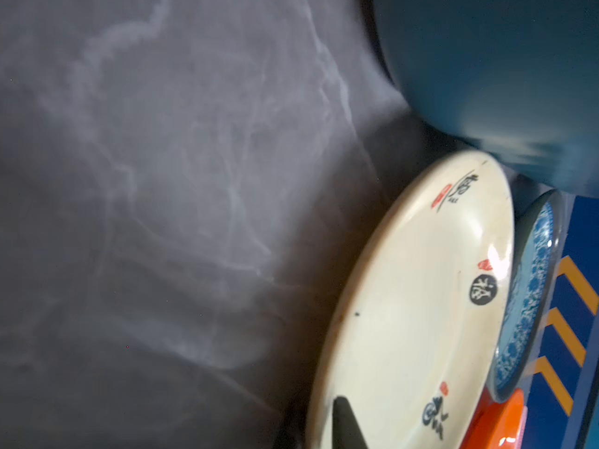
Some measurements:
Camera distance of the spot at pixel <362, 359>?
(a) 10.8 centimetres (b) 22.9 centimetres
(a) 10.8 centimetres
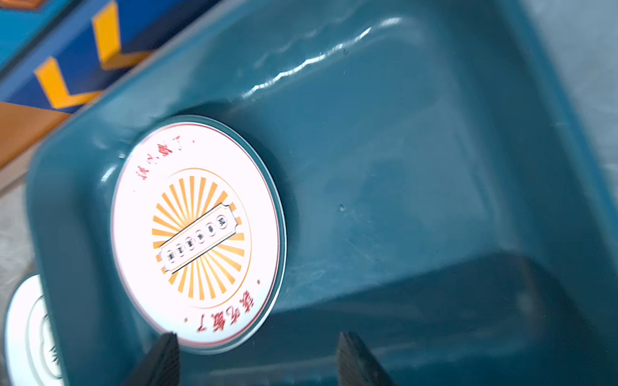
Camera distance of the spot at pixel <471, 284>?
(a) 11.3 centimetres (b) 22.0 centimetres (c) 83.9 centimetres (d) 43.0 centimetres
(b) 22.0 centimetres
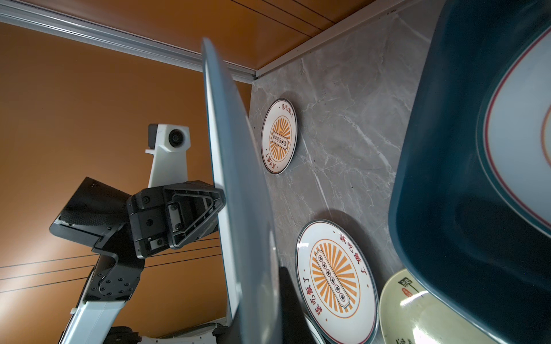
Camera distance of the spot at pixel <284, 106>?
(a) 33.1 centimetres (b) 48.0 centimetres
(b) 48.0 centimetres
